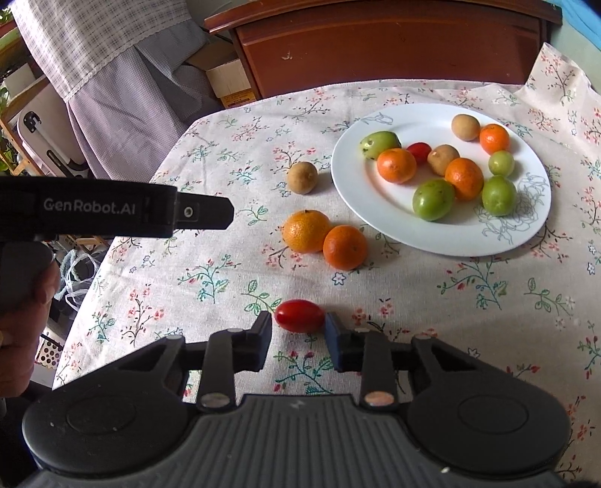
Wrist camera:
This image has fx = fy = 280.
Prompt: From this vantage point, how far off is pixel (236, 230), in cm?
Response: Roughly 24.4 centimetres from the viewpoint.

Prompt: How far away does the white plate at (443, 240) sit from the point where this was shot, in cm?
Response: Approximately 17.0 centimetres.

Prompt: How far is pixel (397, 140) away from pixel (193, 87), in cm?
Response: I get 47.2 centimetres.

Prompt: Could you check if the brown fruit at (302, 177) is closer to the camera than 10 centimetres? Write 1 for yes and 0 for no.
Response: 0

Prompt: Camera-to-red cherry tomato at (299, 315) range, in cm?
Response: About 15.9 centimetres from the camera.

